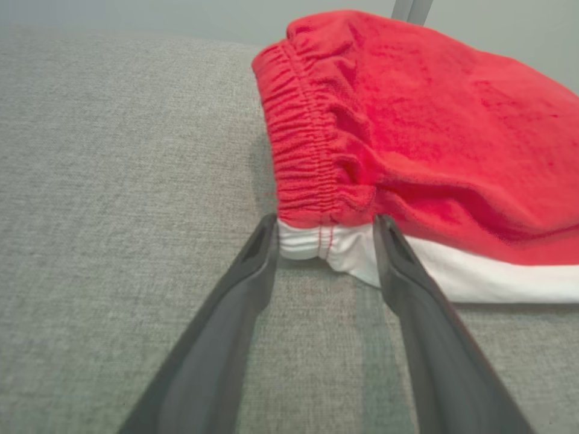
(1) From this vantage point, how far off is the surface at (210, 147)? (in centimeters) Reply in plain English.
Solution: The surface at (210, 147) sits 14.4 cm from the camera.
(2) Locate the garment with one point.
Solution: (475, 150)
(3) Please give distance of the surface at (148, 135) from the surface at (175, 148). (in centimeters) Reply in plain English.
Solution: The surface at (148, 135) and the surface at (175, 148) sit about 1.6 cm from each other.
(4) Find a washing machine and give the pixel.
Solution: I can't spot any washing machine.
